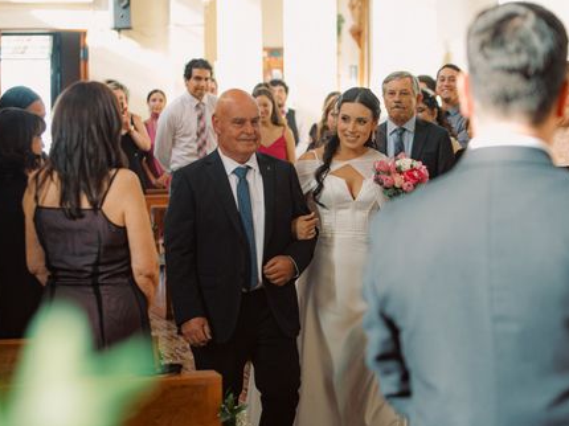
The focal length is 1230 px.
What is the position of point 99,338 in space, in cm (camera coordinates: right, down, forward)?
(-61, 42, 411)

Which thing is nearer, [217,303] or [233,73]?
[217,303]

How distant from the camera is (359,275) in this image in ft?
17.4

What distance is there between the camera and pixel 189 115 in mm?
9589

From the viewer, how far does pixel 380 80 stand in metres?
11.7

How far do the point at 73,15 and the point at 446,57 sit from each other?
786 cm

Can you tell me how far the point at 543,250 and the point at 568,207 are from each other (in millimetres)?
82

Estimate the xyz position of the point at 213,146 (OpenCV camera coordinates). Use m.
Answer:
(-0.56, -0.53, 9.71)

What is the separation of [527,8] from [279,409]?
330 cm

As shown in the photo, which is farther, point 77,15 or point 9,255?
point 77,15

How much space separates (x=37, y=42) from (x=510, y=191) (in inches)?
894

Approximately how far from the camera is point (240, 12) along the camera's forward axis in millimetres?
18514

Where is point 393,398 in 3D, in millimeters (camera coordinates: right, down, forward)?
(198, 336, 2219)

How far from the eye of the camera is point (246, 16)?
1859cm

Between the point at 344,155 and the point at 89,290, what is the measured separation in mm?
1632

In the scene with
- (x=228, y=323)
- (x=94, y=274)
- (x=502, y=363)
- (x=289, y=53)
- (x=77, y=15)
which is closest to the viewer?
(x=502, y=363)

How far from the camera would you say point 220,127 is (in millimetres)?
5034

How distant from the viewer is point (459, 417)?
2.04 metres

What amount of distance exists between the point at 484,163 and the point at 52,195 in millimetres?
2310

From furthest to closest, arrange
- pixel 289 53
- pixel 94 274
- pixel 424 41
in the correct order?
pixel 289 53 → pixel 424 41 → pixel 94 274

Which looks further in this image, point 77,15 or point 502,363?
point 77,15

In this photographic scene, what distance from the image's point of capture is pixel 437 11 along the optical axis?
1816 cm

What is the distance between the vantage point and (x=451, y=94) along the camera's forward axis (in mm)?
8455
